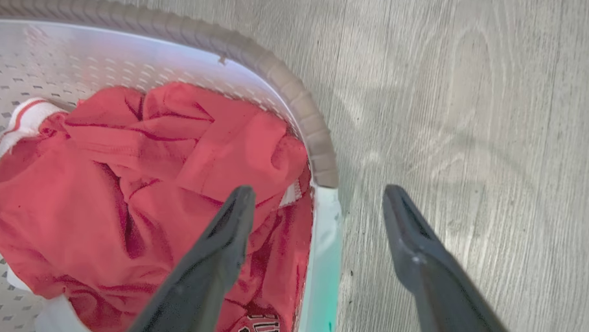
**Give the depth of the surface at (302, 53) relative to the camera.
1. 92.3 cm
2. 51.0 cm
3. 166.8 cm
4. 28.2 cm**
4. 28.2 cm

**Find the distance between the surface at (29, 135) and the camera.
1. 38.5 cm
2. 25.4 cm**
2. 25.4 cm

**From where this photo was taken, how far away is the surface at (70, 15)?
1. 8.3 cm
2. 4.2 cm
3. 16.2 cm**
3. 16.2 cm

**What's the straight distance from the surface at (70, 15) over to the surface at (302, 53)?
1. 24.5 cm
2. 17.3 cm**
2. 17.3 cm

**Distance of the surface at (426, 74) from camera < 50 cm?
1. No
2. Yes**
2. Yes

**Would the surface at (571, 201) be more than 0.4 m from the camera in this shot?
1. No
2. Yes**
1. No

